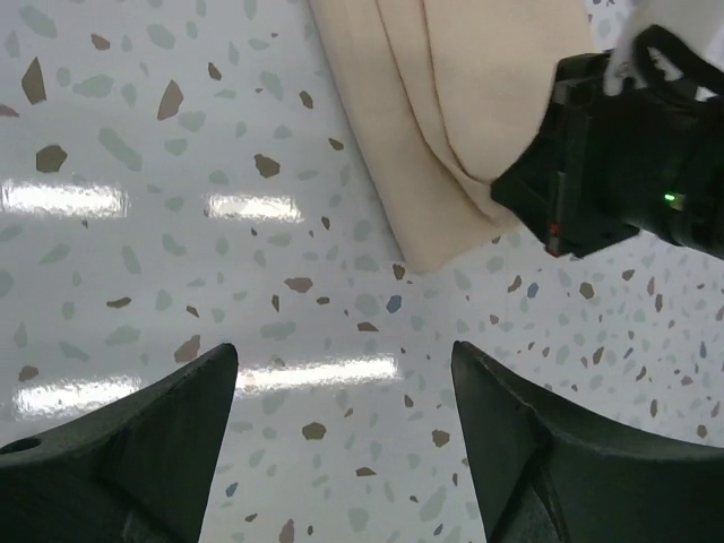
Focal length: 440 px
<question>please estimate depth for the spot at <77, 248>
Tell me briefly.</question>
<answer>The spot at <77, 248> sits 272 millimeters from the camera.</answer>
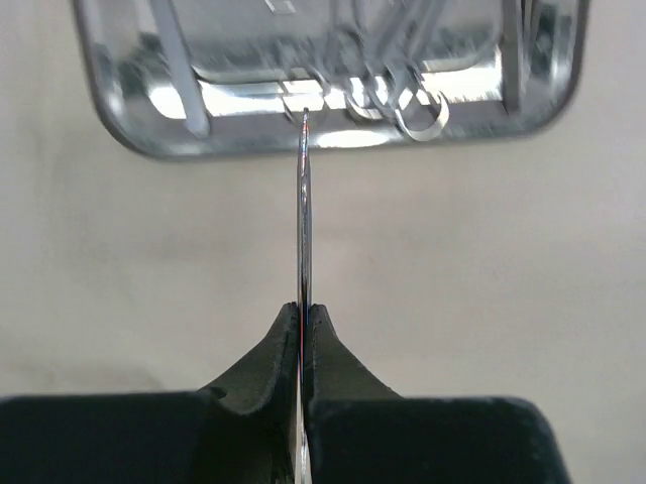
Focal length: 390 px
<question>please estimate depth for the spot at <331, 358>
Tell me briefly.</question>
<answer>The spot at <331, 358> sits 93 millimeters from the camera.</answer>
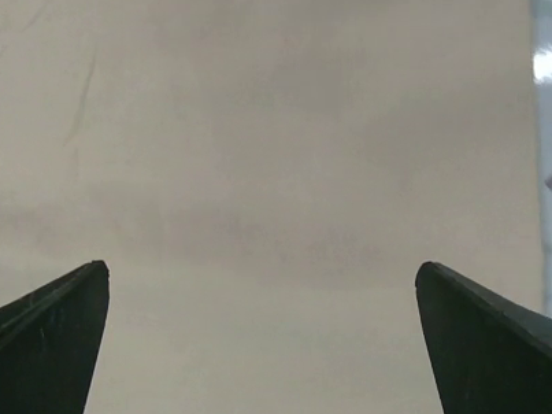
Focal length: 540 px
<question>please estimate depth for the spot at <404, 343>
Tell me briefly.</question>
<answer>The spot at <404, 343> sits 316 millimeters from the camera.</answer>
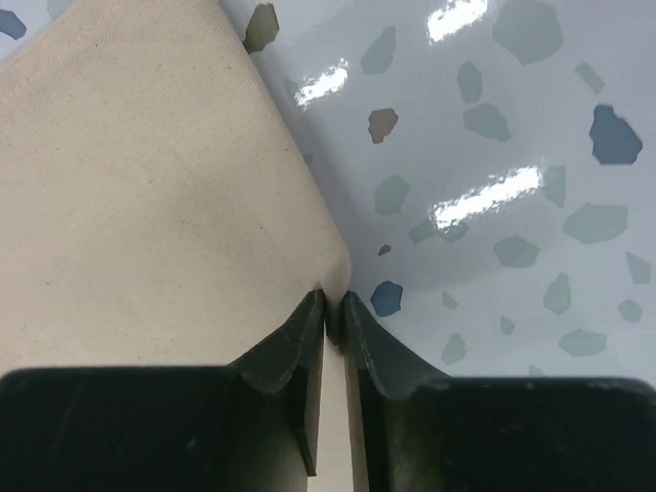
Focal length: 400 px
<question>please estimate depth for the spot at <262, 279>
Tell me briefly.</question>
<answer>The spot at <262, 279> sits 149 millimeters from the camera.</answer>
